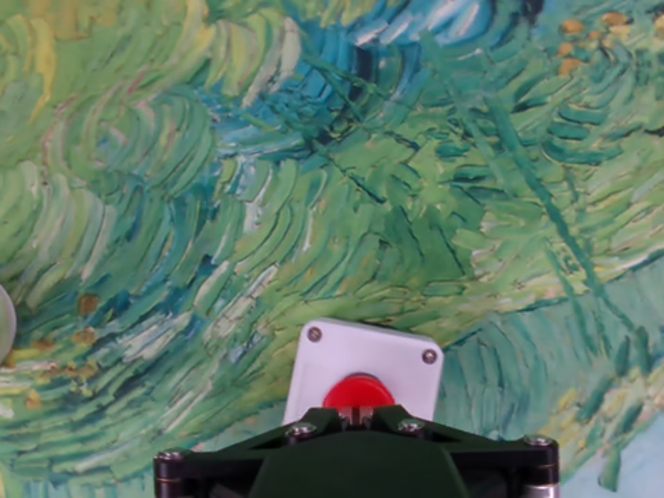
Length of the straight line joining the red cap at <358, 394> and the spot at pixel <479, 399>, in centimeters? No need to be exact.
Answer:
12 centimeters.
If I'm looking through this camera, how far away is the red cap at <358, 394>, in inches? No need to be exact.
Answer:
11 inches.
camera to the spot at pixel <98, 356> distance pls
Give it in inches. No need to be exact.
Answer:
15 inches.
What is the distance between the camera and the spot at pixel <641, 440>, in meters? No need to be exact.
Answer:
0.36 meters.
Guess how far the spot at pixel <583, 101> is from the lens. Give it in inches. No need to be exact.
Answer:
15 inches.
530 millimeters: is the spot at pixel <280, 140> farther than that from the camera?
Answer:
No.
